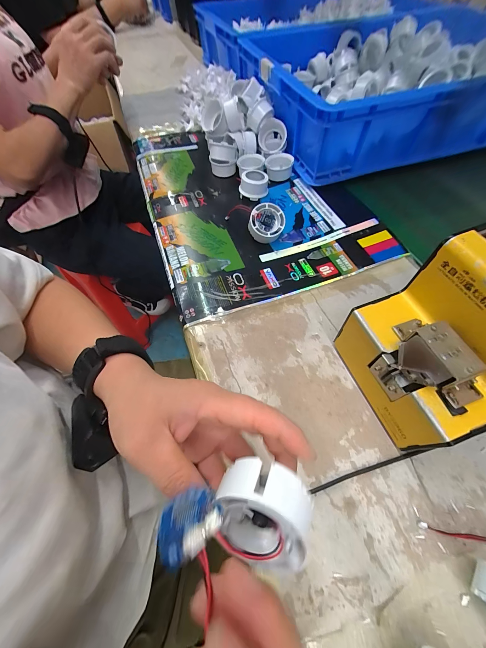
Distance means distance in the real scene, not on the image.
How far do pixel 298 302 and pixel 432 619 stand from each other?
299 mm

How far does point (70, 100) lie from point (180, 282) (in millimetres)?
521

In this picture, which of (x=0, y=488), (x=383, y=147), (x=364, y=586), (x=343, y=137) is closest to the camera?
(x=0, y=488)

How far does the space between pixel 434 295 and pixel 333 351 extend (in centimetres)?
11.5

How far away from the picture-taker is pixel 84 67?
0.508m

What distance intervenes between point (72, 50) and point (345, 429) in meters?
0.831

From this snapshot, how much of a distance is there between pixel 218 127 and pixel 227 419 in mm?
570

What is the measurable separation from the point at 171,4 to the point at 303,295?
1.686 metres

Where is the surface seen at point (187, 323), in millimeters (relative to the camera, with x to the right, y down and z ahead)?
(-71, 0, 316)

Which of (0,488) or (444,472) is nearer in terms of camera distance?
(0,488)

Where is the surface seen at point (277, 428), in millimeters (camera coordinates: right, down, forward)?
(19, 59, 138)

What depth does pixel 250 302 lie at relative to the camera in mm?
332

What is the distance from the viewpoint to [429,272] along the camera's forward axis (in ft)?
0.673

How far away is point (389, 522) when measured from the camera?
0.213 metres

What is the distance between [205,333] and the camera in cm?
31.1

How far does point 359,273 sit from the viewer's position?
1.163ft

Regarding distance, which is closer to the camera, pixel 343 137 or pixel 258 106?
pixel 343 137

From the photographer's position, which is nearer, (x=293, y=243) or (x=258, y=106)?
(x=293, y=243)

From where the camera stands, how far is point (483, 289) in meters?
0.170

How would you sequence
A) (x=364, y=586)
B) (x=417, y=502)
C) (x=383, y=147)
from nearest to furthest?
1. (x=364, y=586)
2. (x=417, y=502)
3. (x=383, y=147)

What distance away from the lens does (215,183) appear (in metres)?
0.506

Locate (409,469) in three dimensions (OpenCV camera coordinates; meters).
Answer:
(0.157, 0.137, 0.233)

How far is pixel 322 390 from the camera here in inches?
10.80
